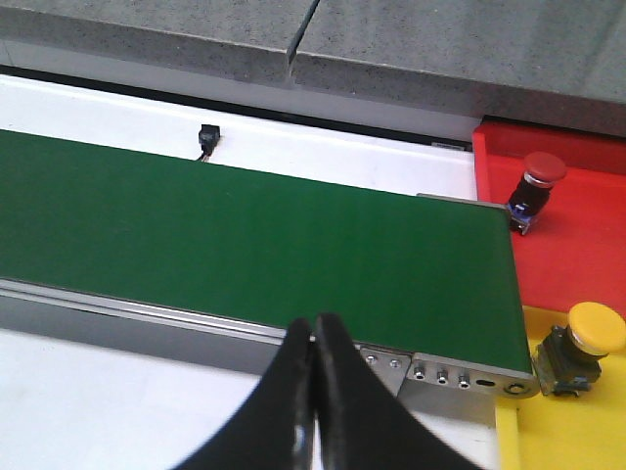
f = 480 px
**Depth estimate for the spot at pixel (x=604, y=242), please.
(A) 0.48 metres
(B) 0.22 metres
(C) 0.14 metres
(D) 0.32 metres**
A

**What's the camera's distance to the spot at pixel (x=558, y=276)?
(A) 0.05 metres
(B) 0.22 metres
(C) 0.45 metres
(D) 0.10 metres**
C

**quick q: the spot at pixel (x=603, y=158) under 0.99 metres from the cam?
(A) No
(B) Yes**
B

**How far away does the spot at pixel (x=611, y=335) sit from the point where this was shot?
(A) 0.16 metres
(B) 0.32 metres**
B

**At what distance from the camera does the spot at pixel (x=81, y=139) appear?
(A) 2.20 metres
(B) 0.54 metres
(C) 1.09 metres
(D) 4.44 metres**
B

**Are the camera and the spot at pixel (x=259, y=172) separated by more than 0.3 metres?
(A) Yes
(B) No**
A

